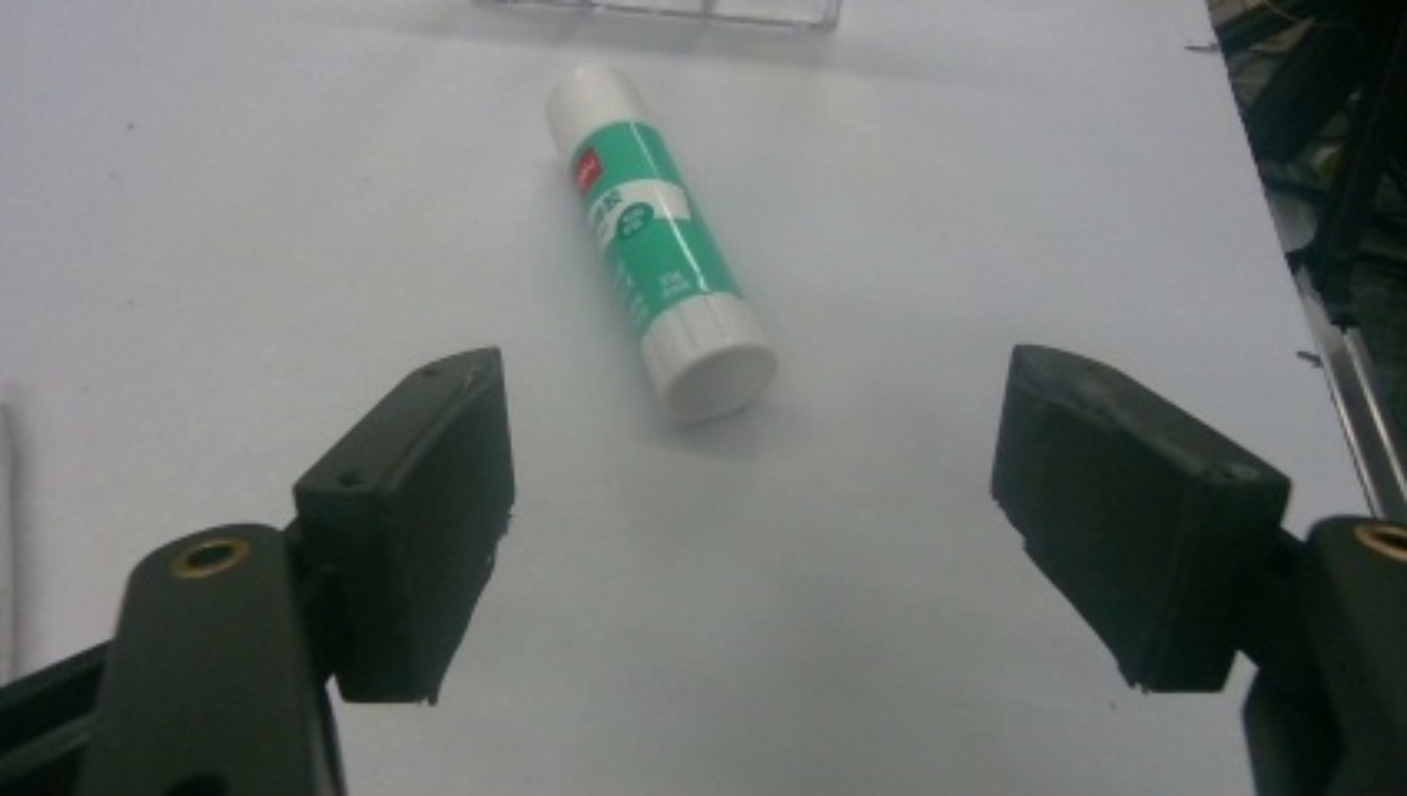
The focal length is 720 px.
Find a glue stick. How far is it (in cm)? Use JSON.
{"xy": [662, 240], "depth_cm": 15.4}
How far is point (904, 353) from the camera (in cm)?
16.8
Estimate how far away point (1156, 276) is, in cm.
17.9
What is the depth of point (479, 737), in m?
0.124
